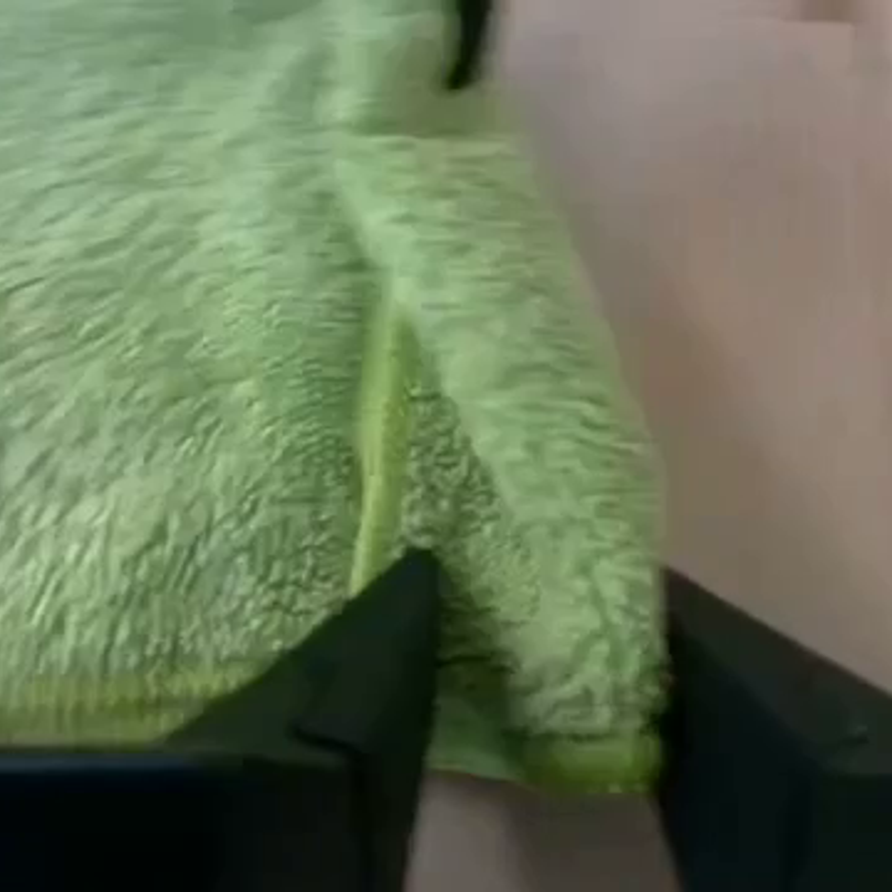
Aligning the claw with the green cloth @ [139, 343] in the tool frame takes 0.06 m left and 0.03 m up.
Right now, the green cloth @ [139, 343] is 0.08 m from the gripper tips.
